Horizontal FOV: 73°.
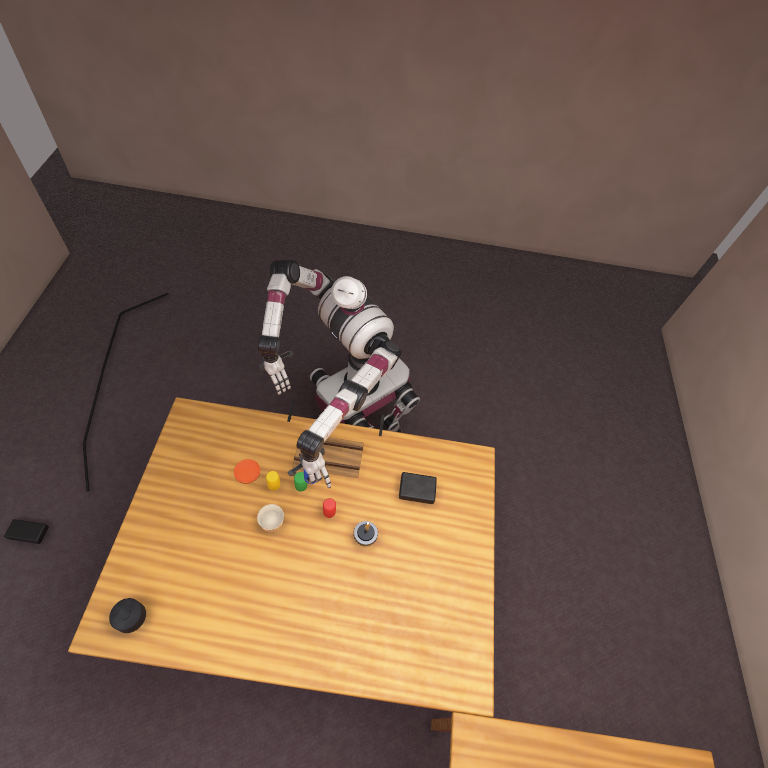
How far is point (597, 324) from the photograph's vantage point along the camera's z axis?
401.4 cm

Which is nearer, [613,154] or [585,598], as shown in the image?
[585,598]

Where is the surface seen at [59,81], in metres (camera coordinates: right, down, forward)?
(-2.343, -2.184, 3.714)

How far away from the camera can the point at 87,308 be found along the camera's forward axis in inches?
142.83

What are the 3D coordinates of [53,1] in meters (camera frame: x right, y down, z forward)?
(-2.112, -2.444, 3.286)

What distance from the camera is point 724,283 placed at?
3360 millimetres

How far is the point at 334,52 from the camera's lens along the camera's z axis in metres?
3.32

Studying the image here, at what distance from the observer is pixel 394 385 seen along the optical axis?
111.88 inches

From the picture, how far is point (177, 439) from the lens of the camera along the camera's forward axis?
7.664 feet

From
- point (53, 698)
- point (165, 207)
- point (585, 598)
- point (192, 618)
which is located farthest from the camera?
point (165, 207)

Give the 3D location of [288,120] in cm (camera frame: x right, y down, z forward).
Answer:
(-69.4, -191.5, 373.7)

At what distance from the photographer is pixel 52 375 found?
3.30 m

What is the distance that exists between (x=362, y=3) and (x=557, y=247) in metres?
2.33

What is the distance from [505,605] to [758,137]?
11.290 feet

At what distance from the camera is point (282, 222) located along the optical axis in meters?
4.33

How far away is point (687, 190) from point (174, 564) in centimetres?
413.1

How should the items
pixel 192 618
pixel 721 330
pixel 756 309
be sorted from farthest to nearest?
pixel 721 330
pixel 756 309
pixel 192 618

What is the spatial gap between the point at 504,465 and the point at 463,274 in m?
1.69

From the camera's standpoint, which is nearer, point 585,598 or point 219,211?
point 585,598

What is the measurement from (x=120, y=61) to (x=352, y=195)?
1821mm

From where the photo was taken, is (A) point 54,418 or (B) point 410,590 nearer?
(B) point 410,590

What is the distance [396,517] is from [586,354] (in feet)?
7.57

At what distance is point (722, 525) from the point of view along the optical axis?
3.02m
